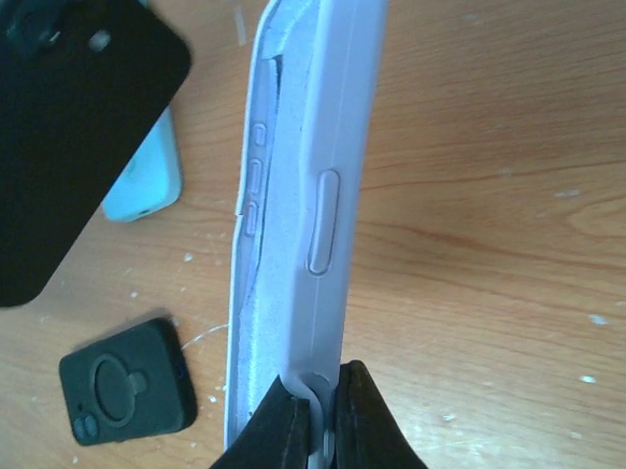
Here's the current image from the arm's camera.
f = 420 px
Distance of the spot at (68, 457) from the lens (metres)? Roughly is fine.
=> 0.38 metres
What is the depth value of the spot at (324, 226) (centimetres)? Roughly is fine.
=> 7 centimetres
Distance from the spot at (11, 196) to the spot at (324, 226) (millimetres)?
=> 151 millimetres
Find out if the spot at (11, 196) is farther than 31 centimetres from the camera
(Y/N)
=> N
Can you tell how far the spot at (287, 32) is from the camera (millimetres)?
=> 125 millimetres
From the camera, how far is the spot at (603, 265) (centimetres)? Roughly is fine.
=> 15 centimetres
